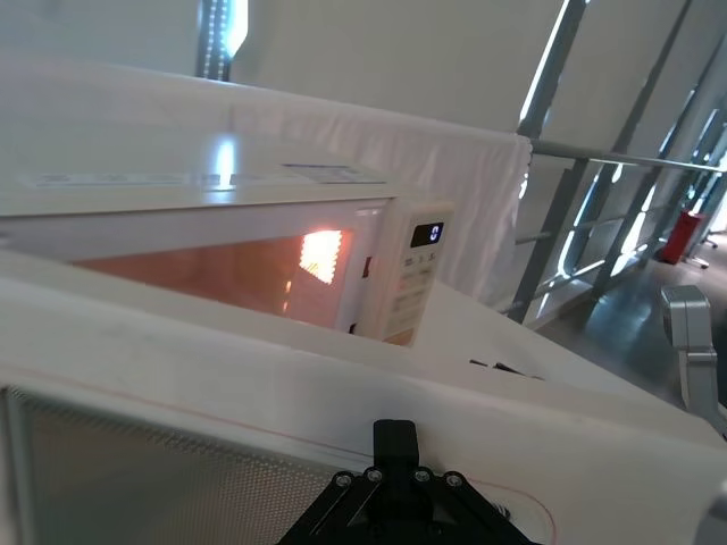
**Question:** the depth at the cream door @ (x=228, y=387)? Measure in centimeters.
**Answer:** Roughly 17.0 cm.

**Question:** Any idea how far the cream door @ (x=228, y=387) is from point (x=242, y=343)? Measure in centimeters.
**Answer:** That's roughly 1.8 cm.

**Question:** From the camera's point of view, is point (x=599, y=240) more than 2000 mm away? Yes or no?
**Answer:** yes

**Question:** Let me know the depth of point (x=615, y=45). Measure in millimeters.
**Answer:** The camera is 2052 mm from point (x=615, y=45).

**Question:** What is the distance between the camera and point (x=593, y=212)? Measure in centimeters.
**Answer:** About 264.8 cm.

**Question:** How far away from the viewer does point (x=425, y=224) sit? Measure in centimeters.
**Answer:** That's 44.8 cm.

